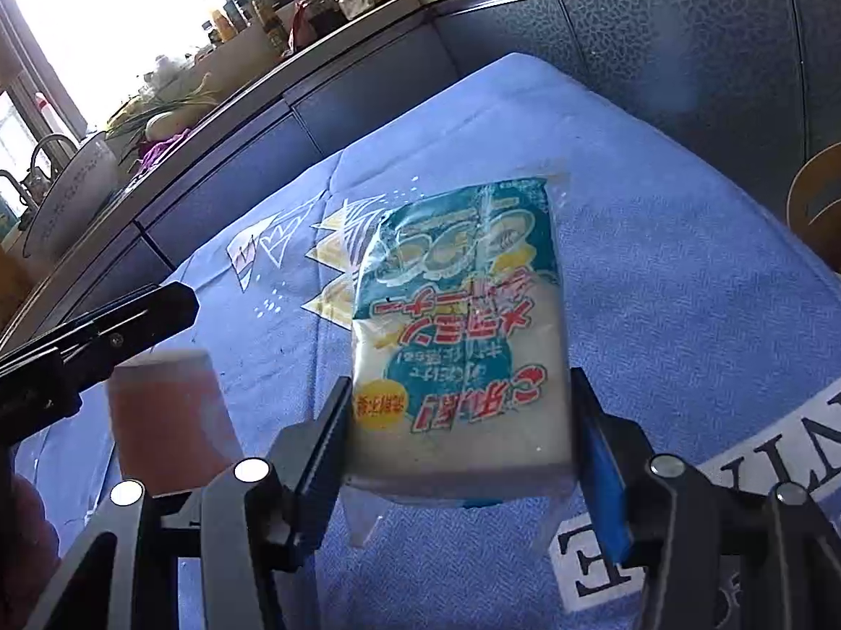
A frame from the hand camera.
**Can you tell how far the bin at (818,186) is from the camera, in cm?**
~23.5cm

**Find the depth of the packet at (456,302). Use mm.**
~119mm

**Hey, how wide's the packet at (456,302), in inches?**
~2.3in

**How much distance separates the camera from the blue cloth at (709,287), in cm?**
~16.9cm

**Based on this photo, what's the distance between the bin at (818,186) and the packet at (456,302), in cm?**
~28.8cm

